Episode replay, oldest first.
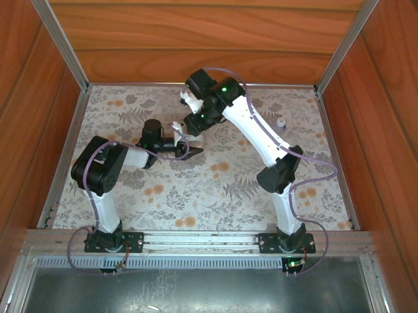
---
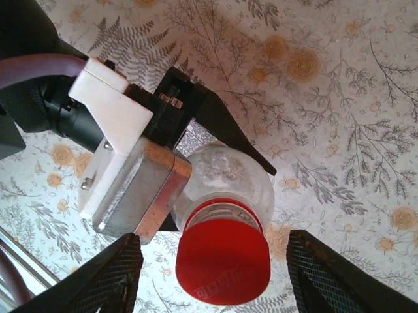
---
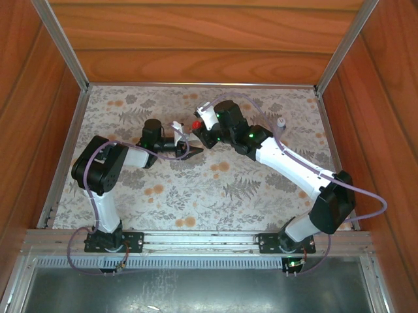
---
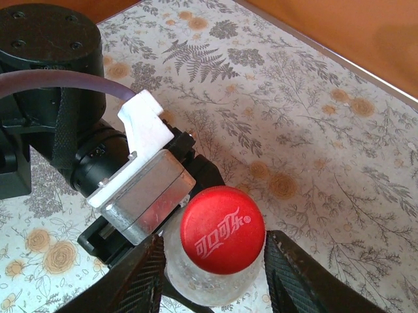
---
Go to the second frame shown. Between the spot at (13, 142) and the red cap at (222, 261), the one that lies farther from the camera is the spot at (13, 142).
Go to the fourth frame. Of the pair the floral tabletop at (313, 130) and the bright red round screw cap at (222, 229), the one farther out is the floral tabletop.
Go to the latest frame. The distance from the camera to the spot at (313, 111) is 16 inches.
